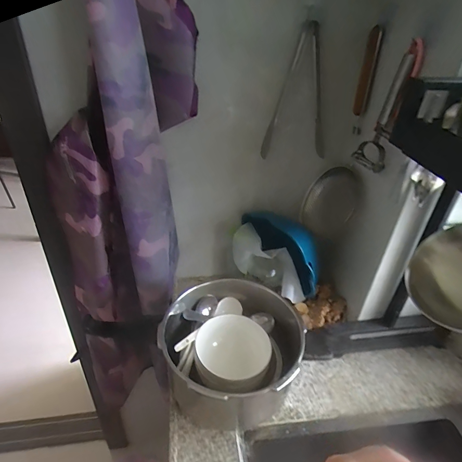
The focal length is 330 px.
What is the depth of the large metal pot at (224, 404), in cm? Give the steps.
Edge pixels: (231, 278), (231, 430)
Physical size across the line of sight: about 26.4 cm
Apparent size = 430 - 278 = 152 px
Distance = focal length * physical size / apparent size = 330 * 26.4 / 152 = 57.3 cm
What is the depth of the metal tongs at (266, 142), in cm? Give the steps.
Edge pixels: (317, 21), (318, 157)
Physical size across the line of sight: about 25.4 cm
Apparent size = sqrt((318 - 317)^2 + (157 - 21)^2) = 136 px
Distance = focal length * physical size / apparent size = 330 * 25.4 / 136 = 61.6 cm
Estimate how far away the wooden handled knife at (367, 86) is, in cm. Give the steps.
Edge pixels: (378, 24), (354, 134)
Physical size across the line of sight: about 20.1 cm
Apparent size = sqrt((378 - 354)^2 + (134 - 24)^2) = 113 px
Distance = focal length * physical size / apparent size = 330 * 20.1 / 113 = 58.7 cm
